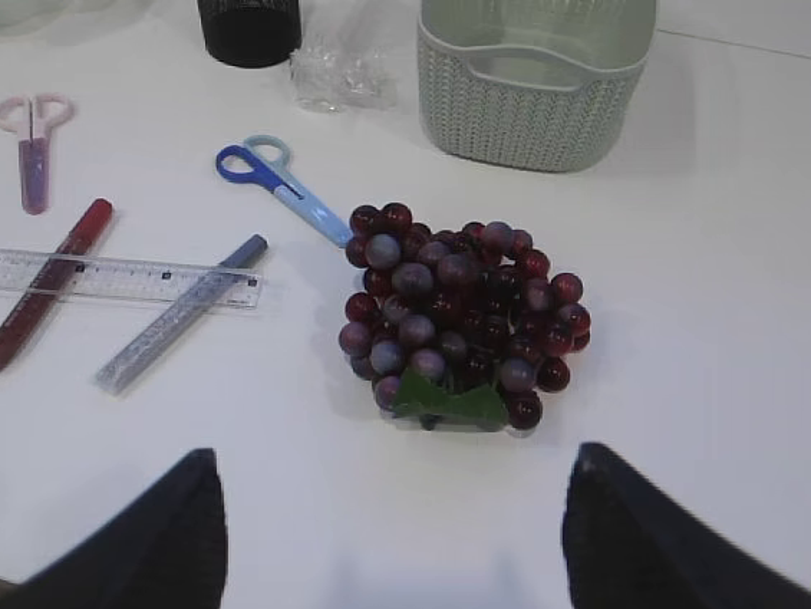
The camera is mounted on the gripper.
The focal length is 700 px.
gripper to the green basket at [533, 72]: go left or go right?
Right for the green basket at [533, 72].
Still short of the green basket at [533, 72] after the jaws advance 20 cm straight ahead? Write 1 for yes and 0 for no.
1
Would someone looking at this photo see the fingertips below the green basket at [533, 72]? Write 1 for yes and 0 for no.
1.
